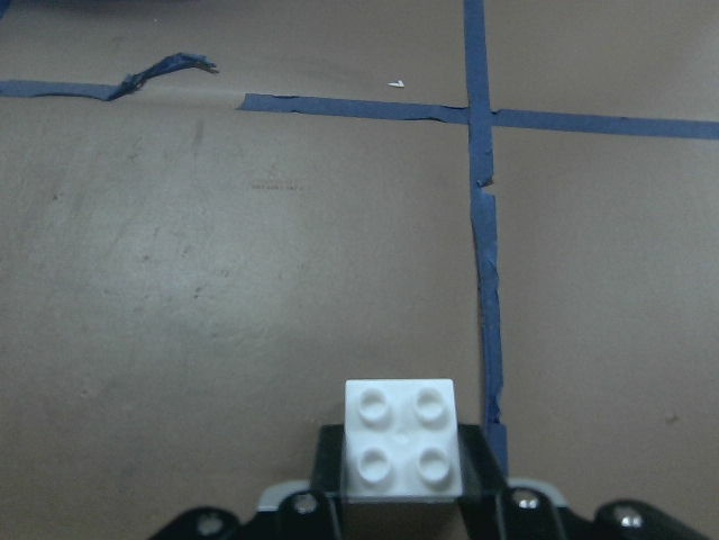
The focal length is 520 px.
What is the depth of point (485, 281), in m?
0.19
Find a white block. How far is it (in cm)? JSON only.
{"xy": [400, 422], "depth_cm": 14.7}
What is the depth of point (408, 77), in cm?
24.2
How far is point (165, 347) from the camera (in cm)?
18.1
